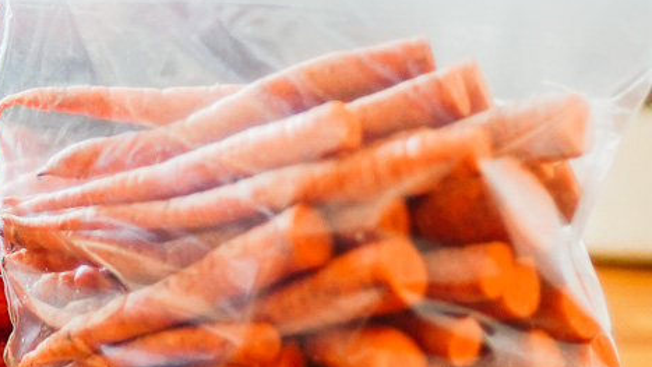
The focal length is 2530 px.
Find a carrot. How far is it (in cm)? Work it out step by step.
Pixel: (302, 184)
Opposite edges: (48, 225), (486, 147)
Size in pixels = √((486 - 48)² + (225 - 147)²) = 445 px
True size ≈ 15.2 cm
Distance = focal length · true size / size in pixels = 2530 · 15.2 / 445 = 86.4 cm
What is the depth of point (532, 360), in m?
0.871
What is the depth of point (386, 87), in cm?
87.7
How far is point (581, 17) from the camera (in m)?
0.878
